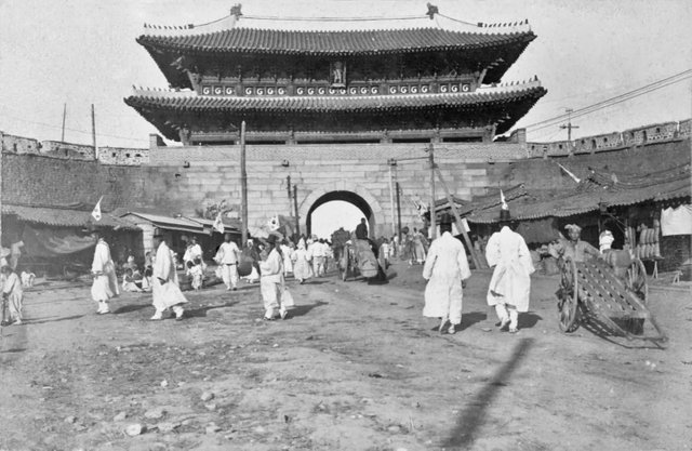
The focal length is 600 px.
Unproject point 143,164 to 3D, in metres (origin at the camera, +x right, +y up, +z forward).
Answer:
(-8.51, 2.54, 25.12)

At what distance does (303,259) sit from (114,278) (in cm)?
687

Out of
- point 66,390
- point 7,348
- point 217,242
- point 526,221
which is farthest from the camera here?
point 217,242

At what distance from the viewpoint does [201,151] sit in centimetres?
2525

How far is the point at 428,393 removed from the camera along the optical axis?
467 cm

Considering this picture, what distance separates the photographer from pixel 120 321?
9.30 meters

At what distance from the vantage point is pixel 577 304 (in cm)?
720

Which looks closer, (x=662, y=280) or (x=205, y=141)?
(x=662, y=280)

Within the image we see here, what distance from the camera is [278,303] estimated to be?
30.1ft

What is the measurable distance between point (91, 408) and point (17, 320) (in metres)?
5.34

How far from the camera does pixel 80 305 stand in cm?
1159

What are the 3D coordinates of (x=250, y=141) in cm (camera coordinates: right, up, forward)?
(-431, 380, 2694)

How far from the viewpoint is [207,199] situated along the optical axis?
24844mm

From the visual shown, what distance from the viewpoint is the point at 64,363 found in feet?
20.2

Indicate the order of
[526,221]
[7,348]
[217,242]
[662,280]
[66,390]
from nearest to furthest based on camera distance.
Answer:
[66,390] → [7,348] → [662,280] → [526,221] → [217,242]

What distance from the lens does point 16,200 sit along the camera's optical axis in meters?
22.3

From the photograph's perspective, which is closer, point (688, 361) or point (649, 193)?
point (688, 361)

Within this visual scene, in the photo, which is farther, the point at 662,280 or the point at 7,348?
the point at 662,280

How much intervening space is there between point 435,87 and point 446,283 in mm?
21278

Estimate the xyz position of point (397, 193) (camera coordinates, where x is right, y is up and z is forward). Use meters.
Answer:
(2.17, 1.37, 25.27)

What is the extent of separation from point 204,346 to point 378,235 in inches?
733

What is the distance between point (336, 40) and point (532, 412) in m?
27.3

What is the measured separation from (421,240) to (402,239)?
13.6 ft
